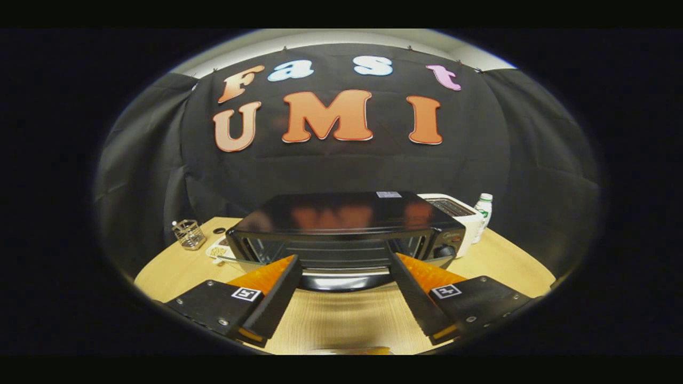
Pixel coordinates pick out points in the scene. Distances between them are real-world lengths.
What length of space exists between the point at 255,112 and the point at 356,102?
493mm

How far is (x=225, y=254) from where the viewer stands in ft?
1.35

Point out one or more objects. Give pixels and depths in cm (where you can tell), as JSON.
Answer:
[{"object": "white toaster", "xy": [456, 213]}, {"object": "wire basket", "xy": [188, 234]}, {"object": "black toaster oven", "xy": [341, 224], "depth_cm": 25.5}, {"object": "wooden counter", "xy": [341, 320], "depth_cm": 22.6}]

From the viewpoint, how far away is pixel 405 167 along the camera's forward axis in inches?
29.77

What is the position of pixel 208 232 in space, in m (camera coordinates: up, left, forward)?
(-0.202, 0.642, 0.587)

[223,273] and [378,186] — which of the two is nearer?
[223,273]

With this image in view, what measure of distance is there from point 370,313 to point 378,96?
882 millimetres

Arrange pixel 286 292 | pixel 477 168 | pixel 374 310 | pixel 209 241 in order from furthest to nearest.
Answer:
pixel 477 168
pixel 209 241
pixel 374 310
pixel 286 292

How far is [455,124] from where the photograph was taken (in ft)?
2.26

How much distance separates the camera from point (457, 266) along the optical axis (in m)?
0.34

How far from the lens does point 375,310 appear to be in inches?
9.73

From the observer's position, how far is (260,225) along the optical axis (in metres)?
0.25

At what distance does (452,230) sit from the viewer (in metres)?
0.22

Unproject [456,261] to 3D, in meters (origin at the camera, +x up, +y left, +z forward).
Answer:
(-0.206, -0.297, 0.359)

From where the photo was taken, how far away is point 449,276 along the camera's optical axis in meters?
0.09

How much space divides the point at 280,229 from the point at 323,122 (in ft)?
2.06

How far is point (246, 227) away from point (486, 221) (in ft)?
1.99

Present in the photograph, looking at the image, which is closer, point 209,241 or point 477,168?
point 209,241
